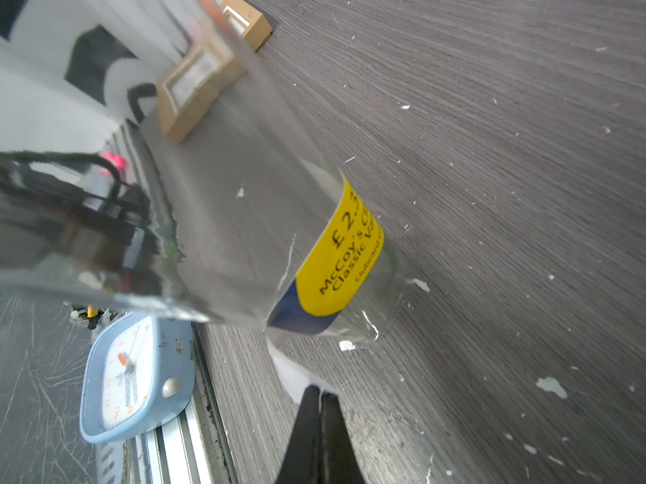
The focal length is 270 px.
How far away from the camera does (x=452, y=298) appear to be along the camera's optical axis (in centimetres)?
15.7

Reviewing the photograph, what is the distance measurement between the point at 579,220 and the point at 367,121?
0.16 metres

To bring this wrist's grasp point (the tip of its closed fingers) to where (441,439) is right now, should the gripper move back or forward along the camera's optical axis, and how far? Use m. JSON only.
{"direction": "forward", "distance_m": 0.044}

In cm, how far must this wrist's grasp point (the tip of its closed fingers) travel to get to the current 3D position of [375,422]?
8.2

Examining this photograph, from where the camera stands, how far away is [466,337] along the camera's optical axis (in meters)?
0.15

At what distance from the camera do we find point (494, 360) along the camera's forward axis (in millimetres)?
139

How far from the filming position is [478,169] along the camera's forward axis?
0.17 metres

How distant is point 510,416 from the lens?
0.425ft

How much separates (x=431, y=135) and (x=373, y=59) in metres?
0.10

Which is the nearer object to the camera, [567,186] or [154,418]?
[567,186]

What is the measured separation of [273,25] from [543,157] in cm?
35.6

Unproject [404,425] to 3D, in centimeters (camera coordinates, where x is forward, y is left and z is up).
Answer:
(14.9, -4.5, -9.4)

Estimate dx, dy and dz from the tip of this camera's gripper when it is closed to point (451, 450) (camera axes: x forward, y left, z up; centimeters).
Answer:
(4.1, -6.4, -4.7)

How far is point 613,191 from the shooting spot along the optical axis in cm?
13.8

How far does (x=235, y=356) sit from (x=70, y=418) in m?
0.24

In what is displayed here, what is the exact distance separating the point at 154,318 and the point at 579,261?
0.945 feet

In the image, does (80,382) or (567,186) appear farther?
(80,382)

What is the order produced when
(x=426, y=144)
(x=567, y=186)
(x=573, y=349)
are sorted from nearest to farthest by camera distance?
(x=573, y=349) → (x=567, y=186) → (x=426, y=144)

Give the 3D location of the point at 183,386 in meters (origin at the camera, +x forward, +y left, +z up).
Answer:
(0.215, 0.111, -0.108)

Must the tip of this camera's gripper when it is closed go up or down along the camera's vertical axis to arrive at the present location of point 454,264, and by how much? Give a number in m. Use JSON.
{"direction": "up", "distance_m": 0.039}

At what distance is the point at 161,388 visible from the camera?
0.666 feet

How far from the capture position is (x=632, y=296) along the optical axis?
12.3cm

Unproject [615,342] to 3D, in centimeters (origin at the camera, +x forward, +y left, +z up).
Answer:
(12.1, -13.1, -4.2)

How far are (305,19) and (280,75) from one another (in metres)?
0.08

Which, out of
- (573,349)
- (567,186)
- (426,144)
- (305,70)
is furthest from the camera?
(305,70)

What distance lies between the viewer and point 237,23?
365 millimetres

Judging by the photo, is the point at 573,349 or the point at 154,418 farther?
the point at 154,418
